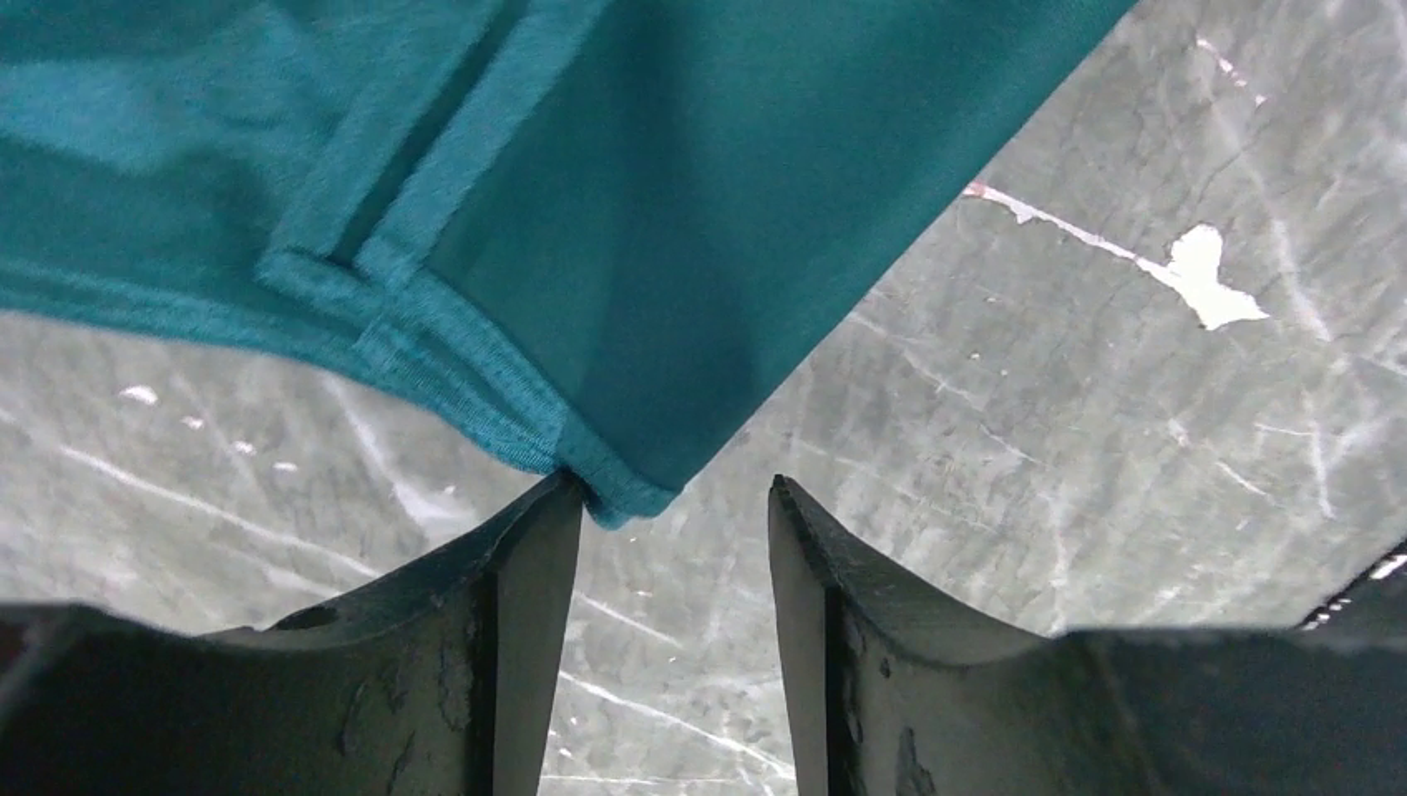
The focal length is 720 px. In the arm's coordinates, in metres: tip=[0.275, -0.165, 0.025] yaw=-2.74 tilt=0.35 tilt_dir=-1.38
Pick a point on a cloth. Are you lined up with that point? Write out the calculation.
Cloth: pixel (540, 208)
Where the gripper would land: (671, 478)
Offset right in the image ≈ -0.021 m
Offset up in the image ≈ 0.057 m
Image right, in the arm's axes = (cos(yaw), sin(yaw)) = (cos(-2.74), sin(-2.74)) = (-0.920, -0.391)
Image up, in the arm's axes = (-sin(yaw), cos(yaw)) = (0.391, -0.920)
Move = offset right × image right + offset up × image up = -0.021 × (-0.920, -0.391) + 0.057 × (0.391, -0.920) = (0.042, -0.044) m
Target = tip + move = (0.275, -0.165) + (0.042, -0.044) = (0.317, -0.209) m
Distance to move = √(0.042² + (-0.044)²) = 0.061 m
Lined up (within 0.02 m)? 0.061 ≥ 0.02, so no
